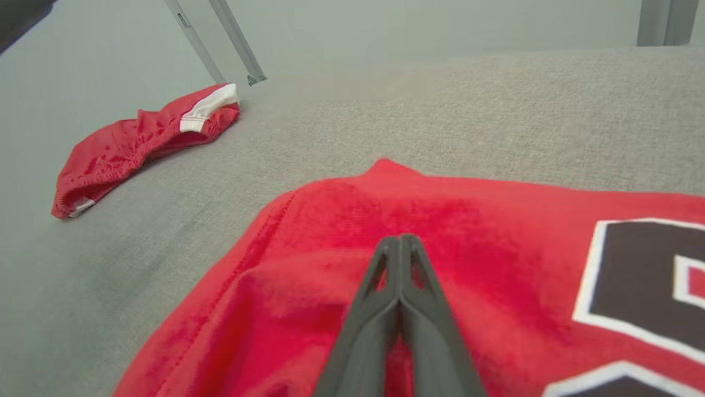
Q: Note to self: check how much farther point <179, 57> is from the camera than point <433, 137>.
A: 738 millimetres
